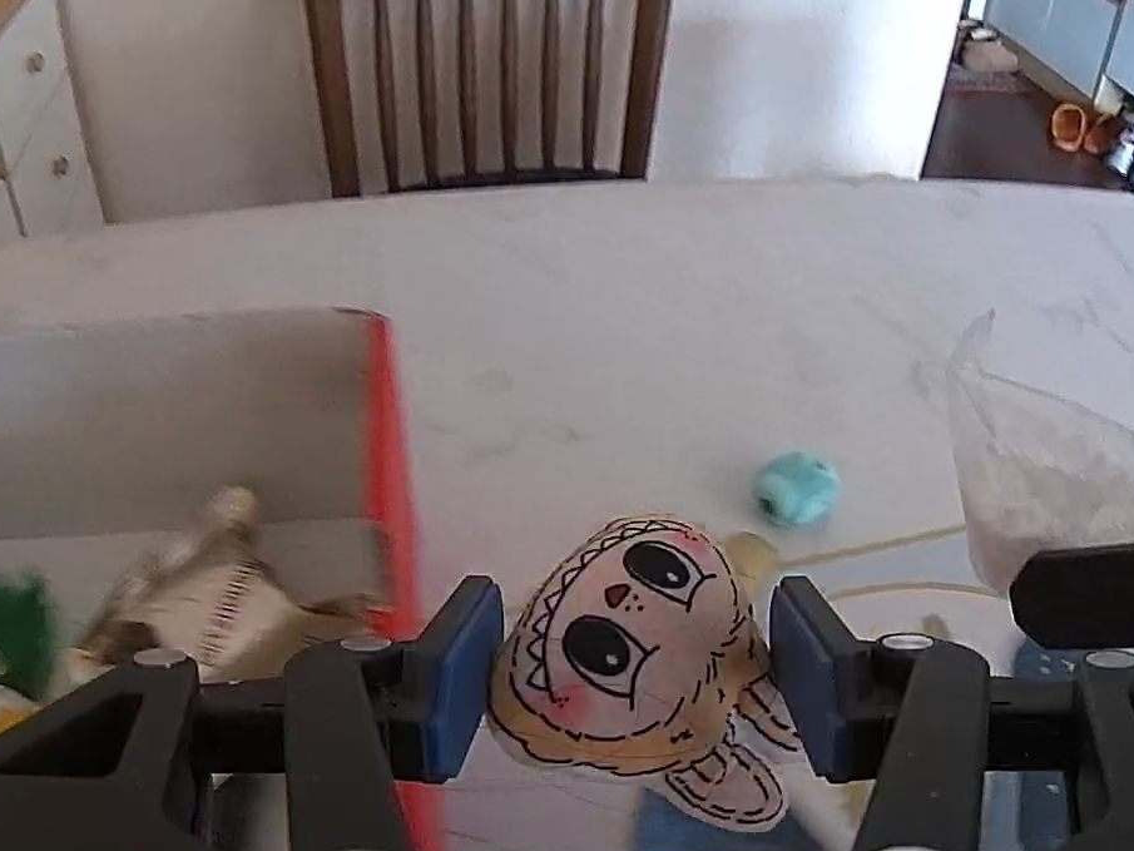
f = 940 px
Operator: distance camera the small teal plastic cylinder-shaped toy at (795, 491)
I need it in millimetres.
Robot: I'd say 395 millimetres.
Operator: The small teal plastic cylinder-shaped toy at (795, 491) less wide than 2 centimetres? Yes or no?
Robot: No
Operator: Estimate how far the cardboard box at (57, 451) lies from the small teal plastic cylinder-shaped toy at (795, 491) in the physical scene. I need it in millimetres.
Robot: About 310 millimetres, straight-line.
